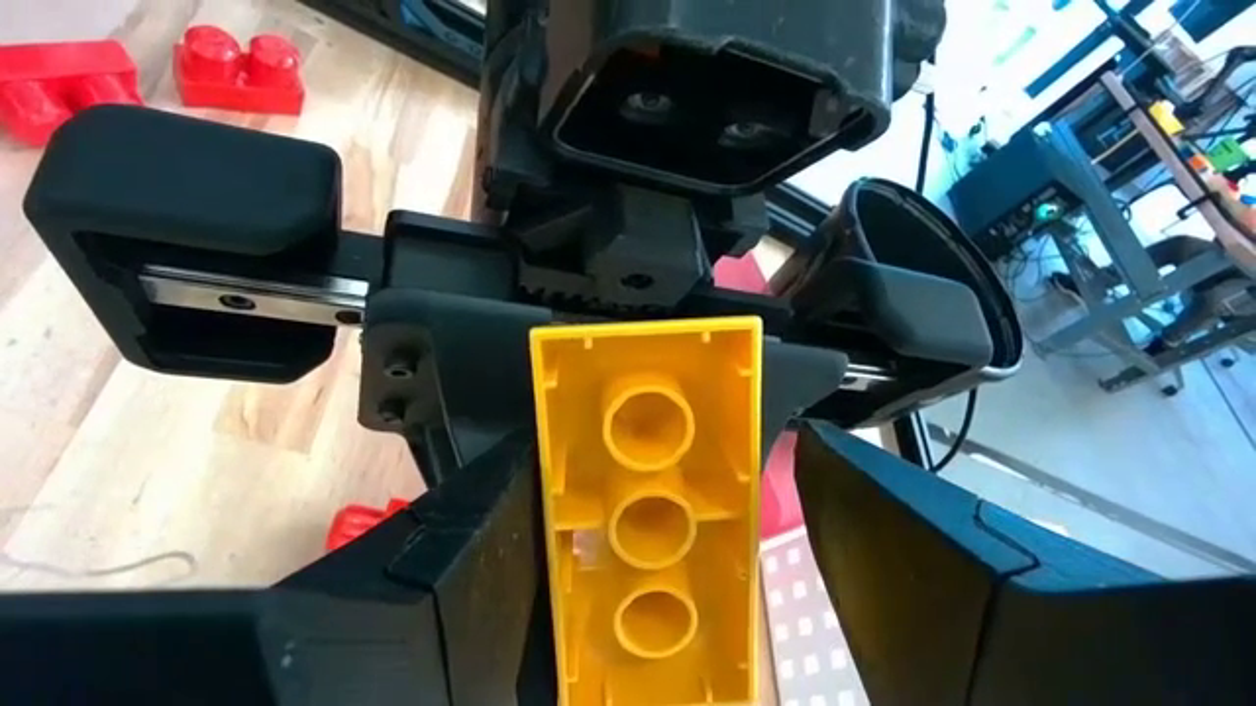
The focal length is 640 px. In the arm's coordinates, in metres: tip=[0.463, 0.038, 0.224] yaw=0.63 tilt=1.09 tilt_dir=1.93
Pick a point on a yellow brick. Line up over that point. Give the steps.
Yellow brick: pixel (648, 512)
Where the gripper would land: (686, 459)
Offset right in the picture ≈ -0.009 m
Offset up in the picture ≈ -0.012 m
Picture right, in the arm's axes = (cos(yaw), sin(yaw)) = (cos(0.63), sin(0.63)) = (0.808, 0.589)
Picture up, in the arm's axes = (-sin(yaw), cos(yaw)) = (-0.589, 0.808)
Move = offset right × picture right + offset up × picture up = -0.009 × (0.808, 0.589) + (-0.012) × (-0.589, 0.808) = (0.000, -0.015) m
Goal = tip + move = (0.463, 0.038) + (0.000, -0.015) = (0.463, 0.023) m
Length of the move = √(0.000² + (-0.015)²) = 0.015 m
Already lined up (within 0.02 m)? 0.015 < 0.02, so yes
